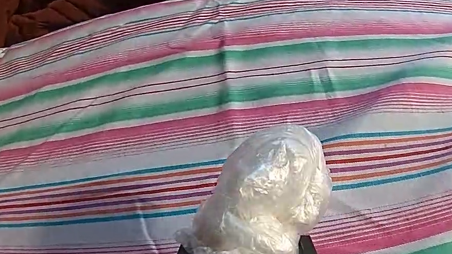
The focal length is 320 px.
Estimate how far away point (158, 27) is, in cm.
27.7
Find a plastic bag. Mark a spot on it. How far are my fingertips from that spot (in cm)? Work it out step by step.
Where the fingertips would meet: at (248, 248), depth ~ 12.9 cm
Plastic bag: at (271, 195), depth ~ 10.4 cm
Ahead = object depth - fingertip depth = 10.4 - 12.9 = -2.5 cm
Right of the fingertips ~ 0.7 cm
Down from the fingertips ~ -2.5 cm
Straight-line distance = sqrt(ahead**2 + right**2 + down**2) = sqrt((-2.5)**2 + 0.7**2 + (-2.5)**2) = 3.6 cm
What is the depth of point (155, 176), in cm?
19.1
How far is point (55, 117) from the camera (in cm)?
22.8
